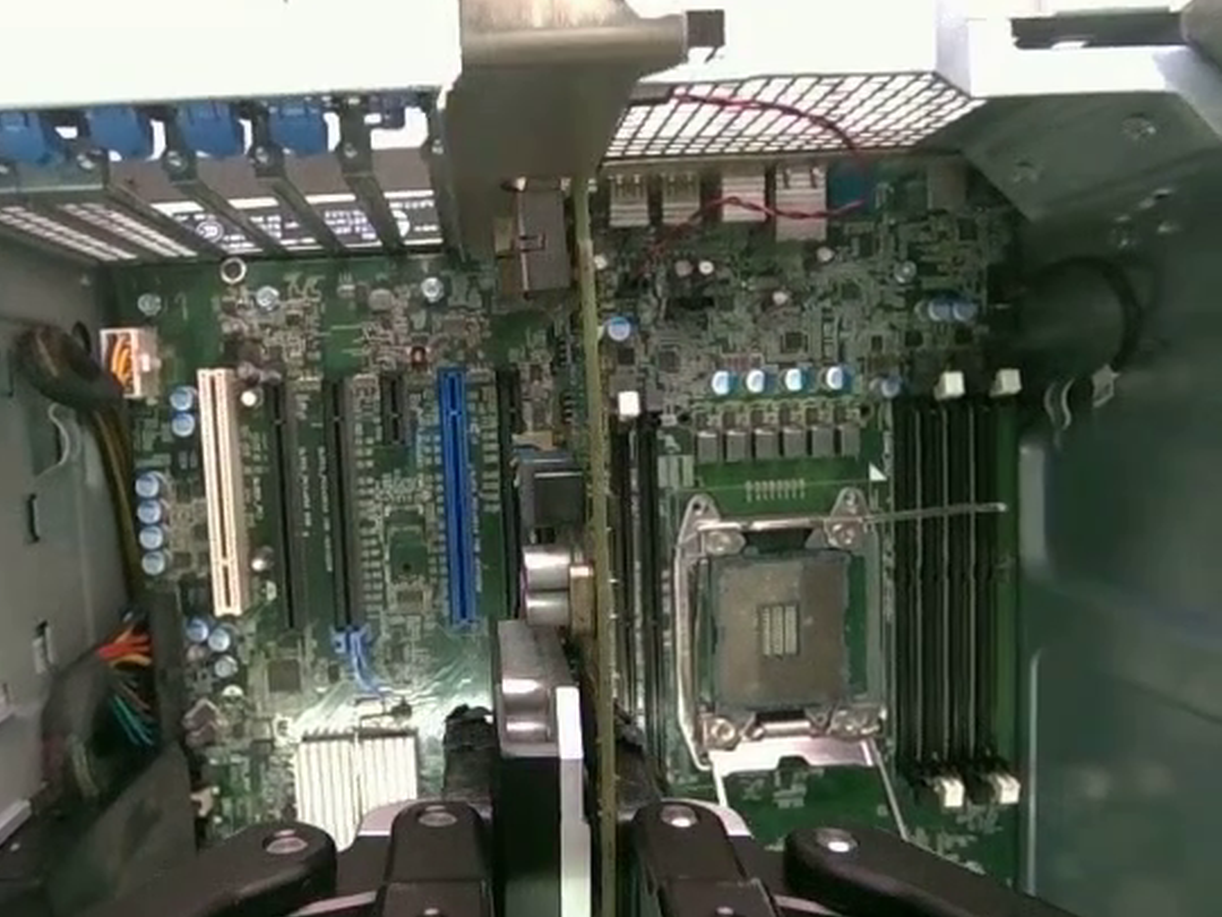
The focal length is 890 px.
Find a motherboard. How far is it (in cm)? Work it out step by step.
Position in the image: (345, 422)
Edge pixels: (139, 519), (1010, 519)
Size in pixels = 1010 - 139 = 871 px
Real size ≈ 31.6 cm
Distance = focal length * real size / size in pixels = 890 * 31.6 / 871 = 32.3 cm
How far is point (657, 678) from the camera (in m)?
0.326
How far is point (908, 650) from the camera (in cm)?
32.7
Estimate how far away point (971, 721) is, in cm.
33.0
